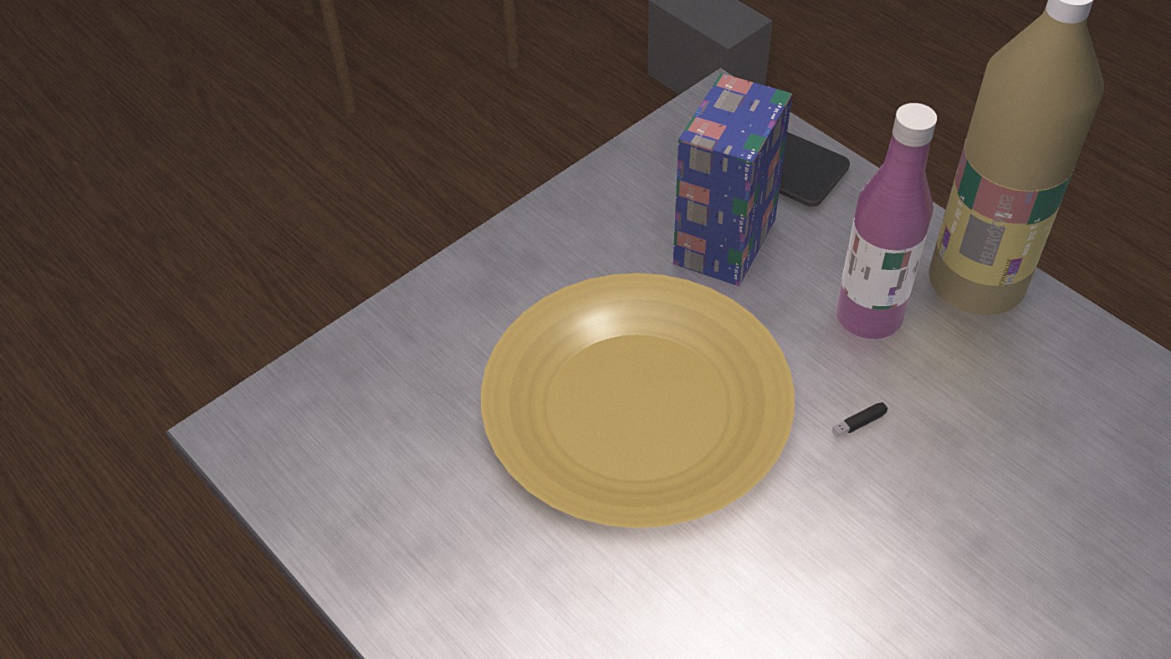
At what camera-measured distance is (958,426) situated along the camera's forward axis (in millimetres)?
1029

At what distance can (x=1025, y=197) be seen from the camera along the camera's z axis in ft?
3.246

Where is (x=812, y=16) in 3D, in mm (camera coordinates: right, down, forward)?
(527, -727, 2872)

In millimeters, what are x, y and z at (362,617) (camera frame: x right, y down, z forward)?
(-168, 218, 935)

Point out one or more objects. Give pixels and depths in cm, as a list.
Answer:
- box [729,177]: 103.5 cm
- plate [637,400]: 105.0 cm

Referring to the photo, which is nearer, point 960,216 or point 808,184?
point 960,216

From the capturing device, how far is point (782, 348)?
1086 mm

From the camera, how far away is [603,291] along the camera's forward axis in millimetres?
1108

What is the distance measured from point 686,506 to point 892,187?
0.297 meters

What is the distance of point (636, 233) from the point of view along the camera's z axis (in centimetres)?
117.7

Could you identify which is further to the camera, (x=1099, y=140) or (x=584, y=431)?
(x=1099, y=140)

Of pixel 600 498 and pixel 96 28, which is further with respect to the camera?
pixel 96 28

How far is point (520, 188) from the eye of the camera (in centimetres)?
254.0

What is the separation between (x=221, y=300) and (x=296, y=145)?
1.447 feet

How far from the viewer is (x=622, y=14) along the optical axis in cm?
289.5

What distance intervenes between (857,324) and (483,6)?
2.054 metres

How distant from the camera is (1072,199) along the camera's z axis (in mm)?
2480

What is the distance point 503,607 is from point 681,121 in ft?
1.859
